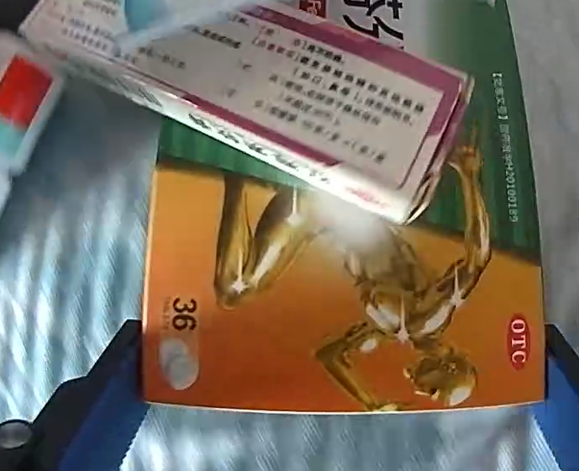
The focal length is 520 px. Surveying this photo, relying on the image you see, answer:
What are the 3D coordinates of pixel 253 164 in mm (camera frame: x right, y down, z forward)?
(-8, -15, 109)

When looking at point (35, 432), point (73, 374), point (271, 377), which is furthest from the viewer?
point (73, 374)

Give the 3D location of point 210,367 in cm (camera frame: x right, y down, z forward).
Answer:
(-1.6, 2.7, 10.2)

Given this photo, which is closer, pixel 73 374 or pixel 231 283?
pixel 231 283

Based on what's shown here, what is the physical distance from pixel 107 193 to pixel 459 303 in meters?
0.093

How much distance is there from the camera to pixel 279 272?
105 mm

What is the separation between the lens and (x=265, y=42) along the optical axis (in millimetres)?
94

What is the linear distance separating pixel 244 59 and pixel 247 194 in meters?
0.028

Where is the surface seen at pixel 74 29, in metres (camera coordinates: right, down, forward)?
(-0.049, -0.045, 0.102)

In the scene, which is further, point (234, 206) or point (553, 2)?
point (553, 2)

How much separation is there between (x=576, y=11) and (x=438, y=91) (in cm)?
8.7

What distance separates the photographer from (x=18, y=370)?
0.127 m

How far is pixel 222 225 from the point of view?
10.8 centimetres

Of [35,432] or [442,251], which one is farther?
[442,251]

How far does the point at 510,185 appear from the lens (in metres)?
0.102

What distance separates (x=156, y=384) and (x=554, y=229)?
4.03 inches

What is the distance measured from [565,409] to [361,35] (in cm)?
8.3

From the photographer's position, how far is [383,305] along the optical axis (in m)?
0.101

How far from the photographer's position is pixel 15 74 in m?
0.119

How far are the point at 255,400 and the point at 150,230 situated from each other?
42 mm

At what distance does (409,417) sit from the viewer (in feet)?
0.380

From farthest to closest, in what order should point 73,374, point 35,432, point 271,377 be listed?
point 73,374 → point 271,377 → point 35,432

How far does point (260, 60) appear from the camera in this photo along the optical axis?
9.4 cm
